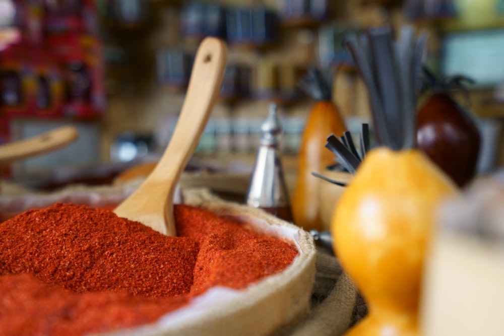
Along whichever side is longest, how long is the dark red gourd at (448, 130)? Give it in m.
0.171

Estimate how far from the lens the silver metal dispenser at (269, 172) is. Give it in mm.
797

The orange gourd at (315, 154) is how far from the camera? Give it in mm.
854

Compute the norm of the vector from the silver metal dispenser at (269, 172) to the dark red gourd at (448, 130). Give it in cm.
26.4

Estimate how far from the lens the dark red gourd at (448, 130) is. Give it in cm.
85.6

